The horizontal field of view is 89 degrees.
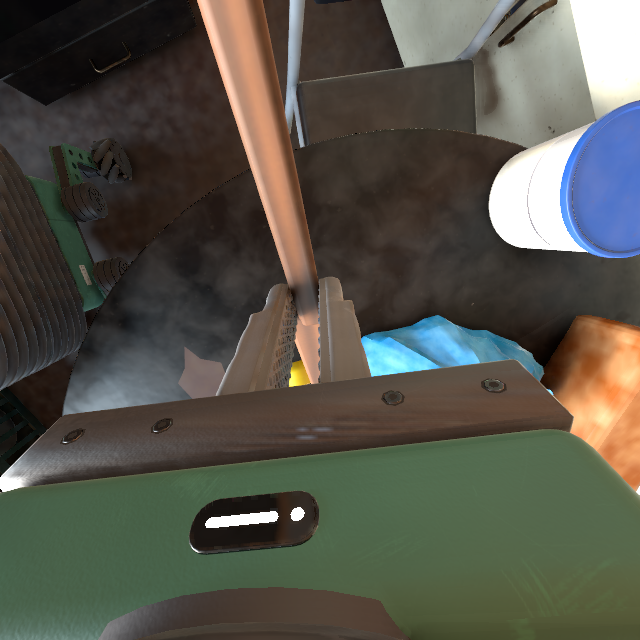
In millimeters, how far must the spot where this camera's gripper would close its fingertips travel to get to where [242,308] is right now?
271

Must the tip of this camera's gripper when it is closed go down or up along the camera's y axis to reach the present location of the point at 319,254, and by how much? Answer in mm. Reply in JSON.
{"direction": "up", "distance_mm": 76}

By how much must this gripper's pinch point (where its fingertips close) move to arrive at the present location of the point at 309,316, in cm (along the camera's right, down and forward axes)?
(0.1, 0.9, 0.7)

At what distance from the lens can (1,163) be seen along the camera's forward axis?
2.185 feet

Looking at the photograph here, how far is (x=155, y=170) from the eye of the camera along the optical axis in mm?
1050

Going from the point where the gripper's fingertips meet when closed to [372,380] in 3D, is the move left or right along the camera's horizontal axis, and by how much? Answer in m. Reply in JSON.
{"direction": "right", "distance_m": 0.019}

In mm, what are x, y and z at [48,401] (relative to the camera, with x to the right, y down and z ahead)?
(-995, 299, 1188)

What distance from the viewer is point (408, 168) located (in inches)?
16.48

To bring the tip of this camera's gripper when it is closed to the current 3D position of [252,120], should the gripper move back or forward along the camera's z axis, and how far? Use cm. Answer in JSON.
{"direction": "back", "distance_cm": 8.4}

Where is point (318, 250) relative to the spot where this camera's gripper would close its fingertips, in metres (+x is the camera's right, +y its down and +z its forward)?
(0.005, -0.081, 0.245)

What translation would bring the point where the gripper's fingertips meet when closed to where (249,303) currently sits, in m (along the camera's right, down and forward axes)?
(-0.088, -0.011, 0.252)

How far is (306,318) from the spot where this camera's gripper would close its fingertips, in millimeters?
13

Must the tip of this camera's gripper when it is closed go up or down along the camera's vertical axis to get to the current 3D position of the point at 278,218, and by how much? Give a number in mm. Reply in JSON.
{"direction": "up", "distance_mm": 30}

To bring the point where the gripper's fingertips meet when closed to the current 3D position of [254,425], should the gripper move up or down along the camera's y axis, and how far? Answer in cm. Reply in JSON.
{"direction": "down", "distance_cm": 3.3}

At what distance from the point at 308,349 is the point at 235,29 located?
0.173 m

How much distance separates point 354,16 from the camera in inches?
39.77

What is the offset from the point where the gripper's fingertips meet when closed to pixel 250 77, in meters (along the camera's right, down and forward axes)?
(-0.013, -0.057, -0.093)

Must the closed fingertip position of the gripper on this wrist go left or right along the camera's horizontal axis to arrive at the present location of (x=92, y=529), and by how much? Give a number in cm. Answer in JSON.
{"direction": "left", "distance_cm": 2.8}
